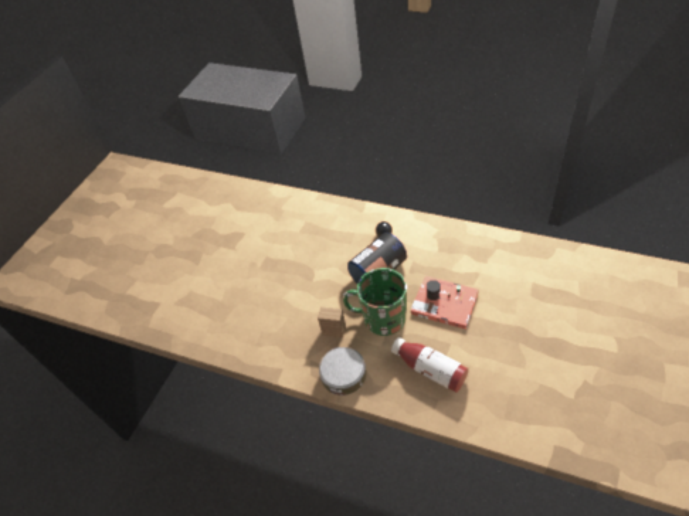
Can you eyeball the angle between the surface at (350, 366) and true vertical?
roughly 90°
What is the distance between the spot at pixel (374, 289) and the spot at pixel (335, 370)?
roughly 19 cm
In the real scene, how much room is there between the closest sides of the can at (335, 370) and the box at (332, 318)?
roughly 4 cm
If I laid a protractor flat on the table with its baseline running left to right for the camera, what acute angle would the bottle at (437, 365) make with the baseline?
roughly 36°
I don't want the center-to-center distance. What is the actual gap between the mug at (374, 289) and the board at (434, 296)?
roughly 1 cm
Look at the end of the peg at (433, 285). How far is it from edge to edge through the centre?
roughly 3 cm
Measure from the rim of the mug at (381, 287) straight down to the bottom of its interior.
roughly 9 cm
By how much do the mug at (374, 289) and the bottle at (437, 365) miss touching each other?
roughly 3 cm
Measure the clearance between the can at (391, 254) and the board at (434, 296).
roughly 5 cm
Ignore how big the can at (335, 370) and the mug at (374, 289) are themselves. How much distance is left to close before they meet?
roughly 6 cm
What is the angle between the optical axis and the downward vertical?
roughly 41°
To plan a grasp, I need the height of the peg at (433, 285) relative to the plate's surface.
roughly 3 cm
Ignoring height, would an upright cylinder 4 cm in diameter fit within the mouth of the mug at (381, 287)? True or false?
true
